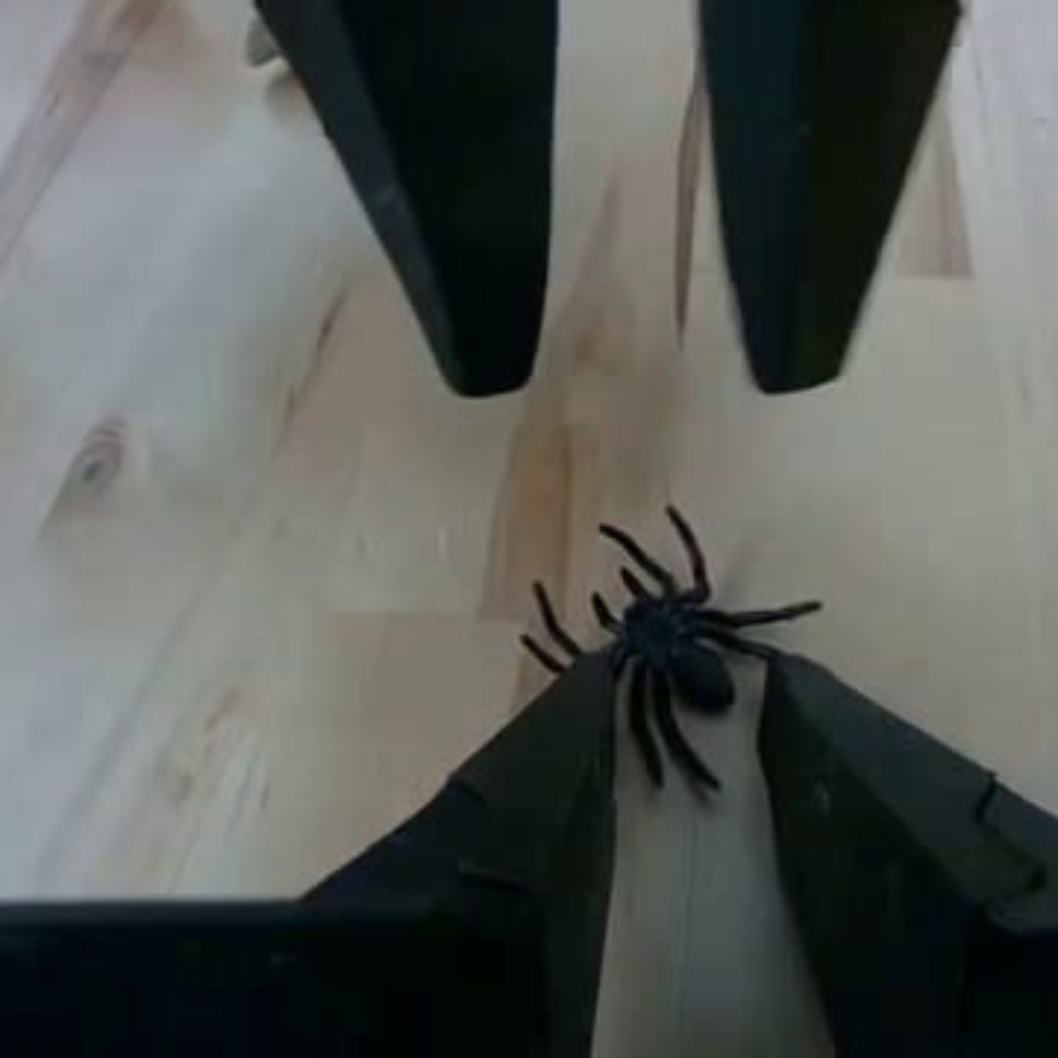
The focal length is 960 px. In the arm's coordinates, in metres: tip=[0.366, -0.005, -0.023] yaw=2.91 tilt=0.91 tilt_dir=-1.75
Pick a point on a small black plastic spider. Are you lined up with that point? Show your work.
Small black plastic spider: at (668, 636)
Where the gripper would land if it went straight down: (695, 703)
Error right in the picture ≈ -0.003 m
Error up in the picture ≈ 0.008 m
Picture right, in the arm's axes = (cos(yaw), sin(yaw)) = (cos(2.91), sin(2.91)) = (-0.973, 0.230)
Picture up, in the arm's axes = (-sin(yaw), cos(yaw)) = (-0.230, -0.973)
Move = error right × picture right + error up × picture up = -0.003 × (-0.973, 0.230) + 0.008 × (-0.230, -0.973) = (0.001, -0.008) m
Goal = tip + move = (0.366, -0.005) + (0.001, -0.008) = (0.367, -0.013) m
Distance to move = √(0.001² + (-0.008)²) = 0.008 m
Lined up (within 0.02 m)? 0.008 < 0.02, so yes
